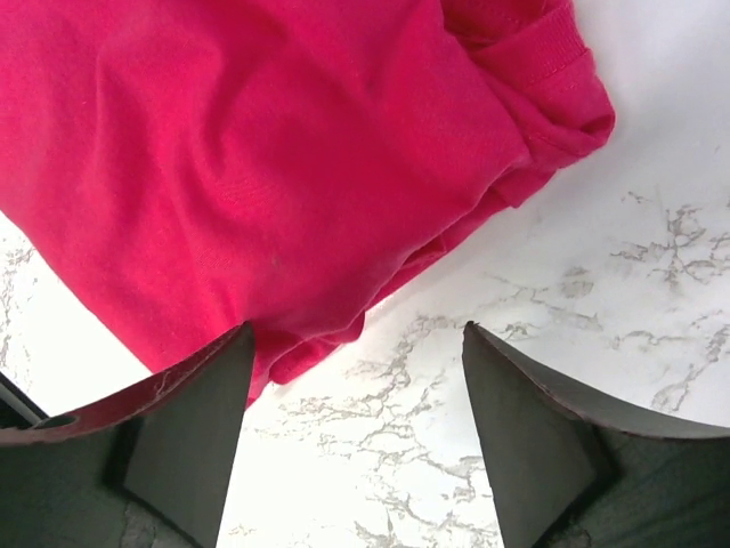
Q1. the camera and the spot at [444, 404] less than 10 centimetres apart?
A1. no

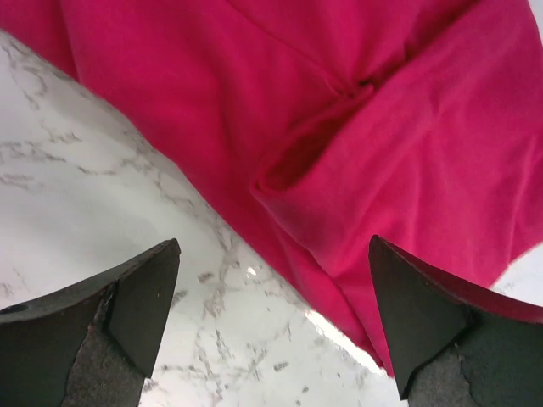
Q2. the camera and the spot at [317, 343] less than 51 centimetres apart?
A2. yes

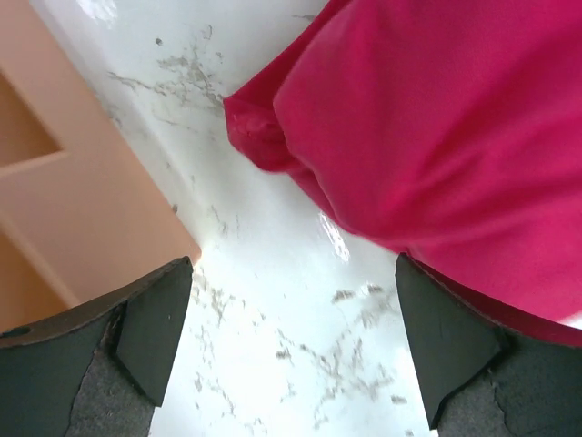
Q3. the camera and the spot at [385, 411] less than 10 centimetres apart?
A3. no

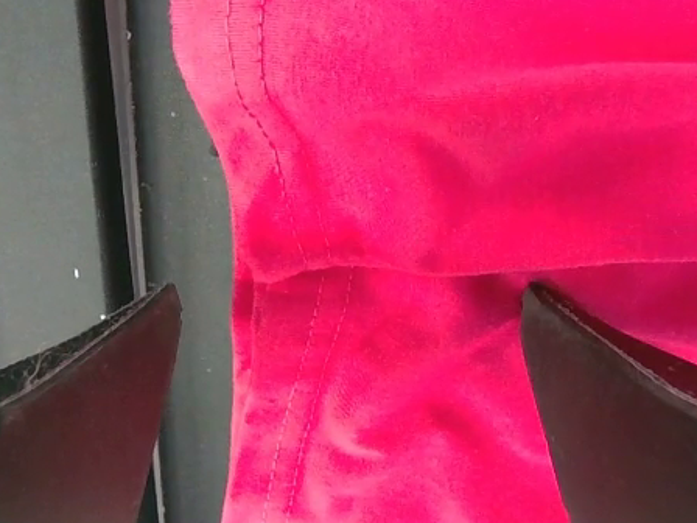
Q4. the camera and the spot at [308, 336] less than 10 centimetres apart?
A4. no

